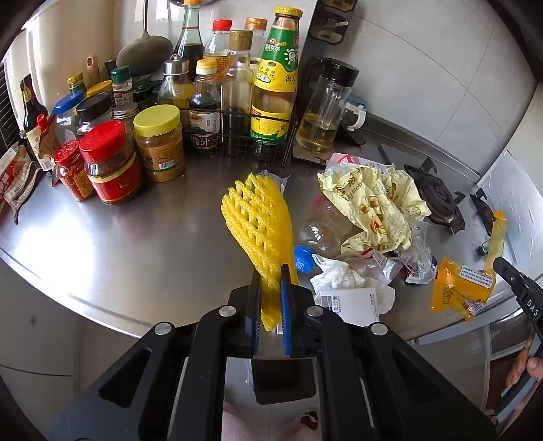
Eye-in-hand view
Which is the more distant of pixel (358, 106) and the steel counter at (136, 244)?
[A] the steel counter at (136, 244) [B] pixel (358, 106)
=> B
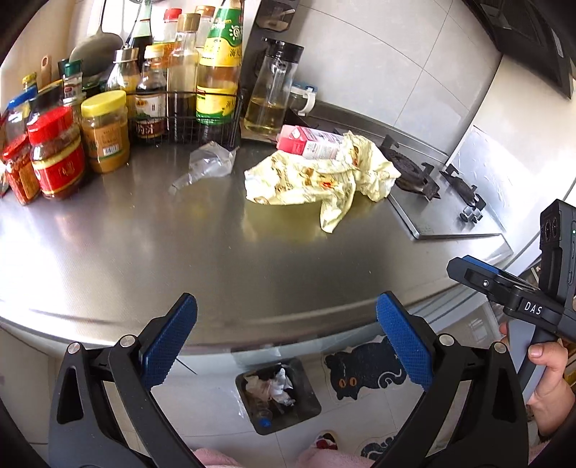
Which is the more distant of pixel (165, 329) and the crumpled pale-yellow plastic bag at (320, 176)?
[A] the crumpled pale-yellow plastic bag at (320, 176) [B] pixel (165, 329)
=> A
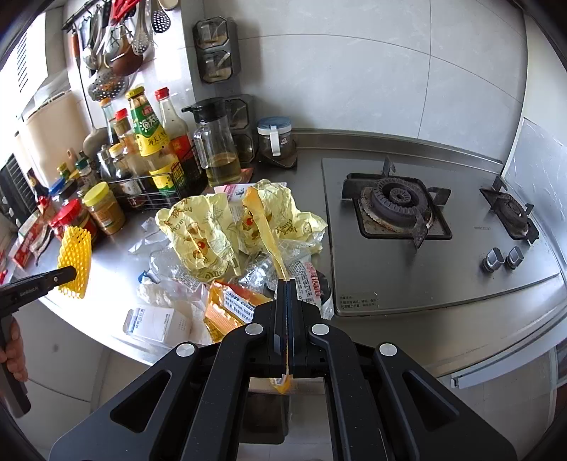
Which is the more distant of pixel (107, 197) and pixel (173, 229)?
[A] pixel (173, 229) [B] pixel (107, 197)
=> B
